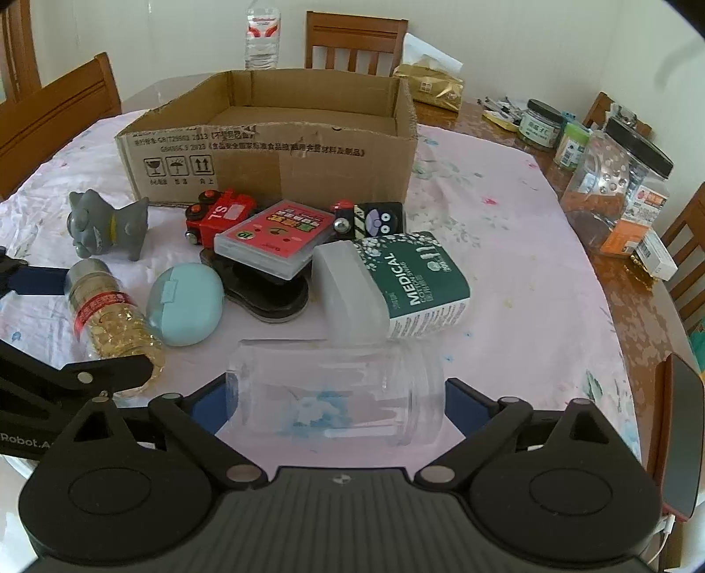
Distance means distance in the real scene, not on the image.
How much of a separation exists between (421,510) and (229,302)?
0.600 ft

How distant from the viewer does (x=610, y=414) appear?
0.549 feet

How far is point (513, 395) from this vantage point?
0.177m

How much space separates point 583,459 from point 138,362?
0.172m

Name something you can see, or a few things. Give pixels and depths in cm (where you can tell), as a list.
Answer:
- clear plastic jar (334, 392)
- pink floral tablecloth (506, 246): 26.2 cm

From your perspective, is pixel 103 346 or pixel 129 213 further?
pixel 129 213

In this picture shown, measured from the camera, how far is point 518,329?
20.8 centimetres

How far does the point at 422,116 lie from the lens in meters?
0.453

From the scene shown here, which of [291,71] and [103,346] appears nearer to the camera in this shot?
[103,346]

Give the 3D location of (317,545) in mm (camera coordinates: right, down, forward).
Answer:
(-4, 36, 38)

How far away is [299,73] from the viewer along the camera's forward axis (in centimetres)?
36.1

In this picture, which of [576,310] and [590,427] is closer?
[590,427]

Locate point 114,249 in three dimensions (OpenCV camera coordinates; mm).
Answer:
(-183, -43, 214)

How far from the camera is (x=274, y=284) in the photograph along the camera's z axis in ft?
0.656

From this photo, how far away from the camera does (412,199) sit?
0.290m

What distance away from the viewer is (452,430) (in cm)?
16.2

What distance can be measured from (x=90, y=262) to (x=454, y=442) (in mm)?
246

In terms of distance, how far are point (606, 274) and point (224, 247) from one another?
1.171 feet
